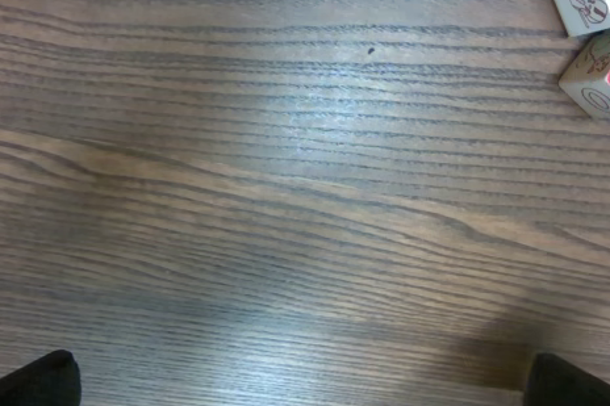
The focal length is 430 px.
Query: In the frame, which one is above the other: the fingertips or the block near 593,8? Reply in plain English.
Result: In the frame, the block near 593,8 is above the fingertips.
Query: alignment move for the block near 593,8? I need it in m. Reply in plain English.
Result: To line the gripper up with the block near 593,8, it should move 0.133 m right and 0.076 m up.
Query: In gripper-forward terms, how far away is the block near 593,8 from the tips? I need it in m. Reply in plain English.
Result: The along-axis distance from the fingertips to the block near 593,8 works out to 0.141 m.
